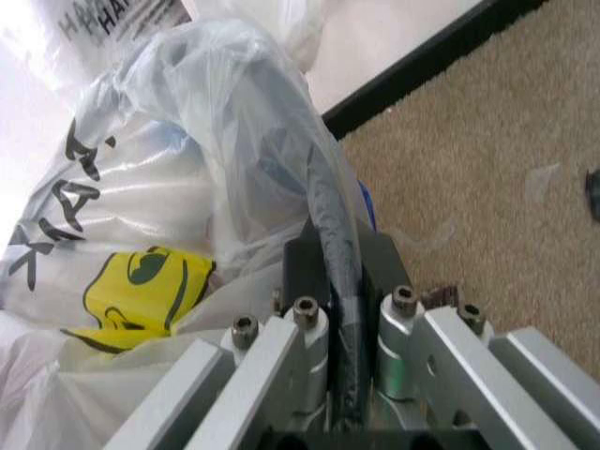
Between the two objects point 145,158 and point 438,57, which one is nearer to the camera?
point 145,158

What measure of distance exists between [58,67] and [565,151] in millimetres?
545

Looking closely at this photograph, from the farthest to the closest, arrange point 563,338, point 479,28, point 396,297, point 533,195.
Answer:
point 479,28, point 533,195, point 563,338, point 396,297

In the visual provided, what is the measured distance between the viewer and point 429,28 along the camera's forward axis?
392mm

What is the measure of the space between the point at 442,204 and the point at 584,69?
0.604 feet

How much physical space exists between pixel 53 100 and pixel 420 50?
1.582ft

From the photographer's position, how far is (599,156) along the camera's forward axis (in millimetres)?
314

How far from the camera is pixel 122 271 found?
0.155 m

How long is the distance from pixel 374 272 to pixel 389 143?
1.242ft

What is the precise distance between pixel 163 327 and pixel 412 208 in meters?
0.343

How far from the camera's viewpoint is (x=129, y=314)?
0.488 feet

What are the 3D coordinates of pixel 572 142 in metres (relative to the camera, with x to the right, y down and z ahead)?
(0.301, -0.069, 0.329)

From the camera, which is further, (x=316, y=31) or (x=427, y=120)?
(x=427, y=120)

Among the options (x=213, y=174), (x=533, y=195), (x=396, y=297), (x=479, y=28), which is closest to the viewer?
(x=396, y=297)

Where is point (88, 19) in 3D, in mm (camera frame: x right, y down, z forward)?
(-205, -153, 297)

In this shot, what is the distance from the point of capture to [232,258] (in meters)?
0.155

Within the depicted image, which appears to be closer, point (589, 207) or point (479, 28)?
point (589, 207)

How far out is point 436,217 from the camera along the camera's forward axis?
383 mm

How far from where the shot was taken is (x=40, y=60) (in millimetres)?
306

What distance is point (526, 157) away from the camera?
0.349m

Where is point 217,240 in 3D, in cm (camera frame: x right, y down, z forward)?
(-4.1, 0.5, 15.8)

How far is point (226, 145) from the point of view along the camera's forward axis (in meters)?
0.143

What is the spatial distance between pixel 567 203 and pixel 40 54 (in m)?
0.554
